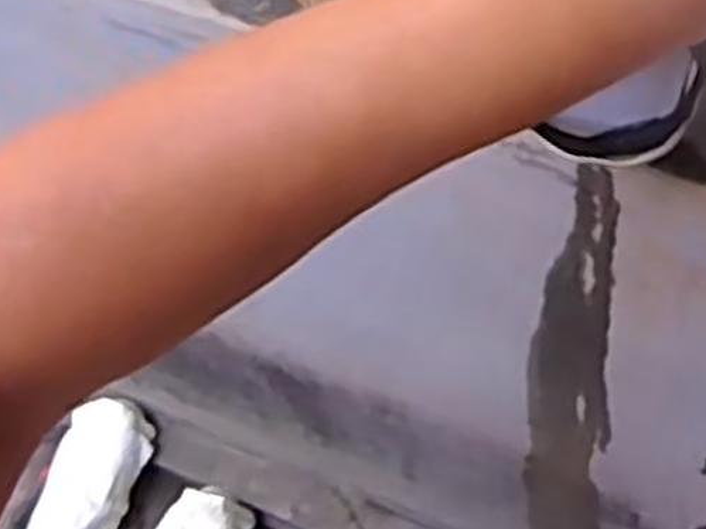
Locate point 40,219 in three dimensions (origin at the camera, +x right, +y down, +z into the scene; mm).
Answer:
(-81, -12, 298)

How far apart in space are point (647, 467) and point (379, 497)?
2.150ft

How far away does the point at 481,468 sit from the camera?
1.099m

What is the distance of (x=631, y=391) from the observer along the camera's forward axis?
0.754 meters

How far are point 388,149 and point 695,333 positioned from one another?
1.251ft

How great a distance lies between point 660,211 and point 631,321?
14.8cm

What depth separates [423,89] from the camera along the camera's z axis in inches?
11.35

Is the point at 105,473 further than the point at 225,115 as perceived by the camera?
Yes

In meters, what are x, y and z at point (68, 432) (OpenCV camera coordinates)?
(-0.394, 0.230, 1.629)

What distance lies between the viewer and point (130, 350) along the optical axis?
12.94 inches

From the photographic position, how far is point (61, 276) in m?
0.300

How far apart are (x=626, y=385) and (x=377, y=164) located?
19.62 inches

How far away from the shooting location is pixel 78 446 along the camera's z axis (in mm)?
1600

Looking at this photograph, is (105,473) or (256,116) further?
(105,473)

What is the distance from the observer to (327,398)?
1.118 meters

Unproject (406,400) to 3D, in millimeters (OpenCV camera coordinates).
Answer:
(50, 122, 1010)

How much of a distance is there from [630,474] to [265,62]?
72.8cm

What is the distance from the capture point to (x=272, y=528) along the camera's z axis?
158.5 cm

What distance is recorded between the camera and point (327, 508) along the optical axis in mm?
1526
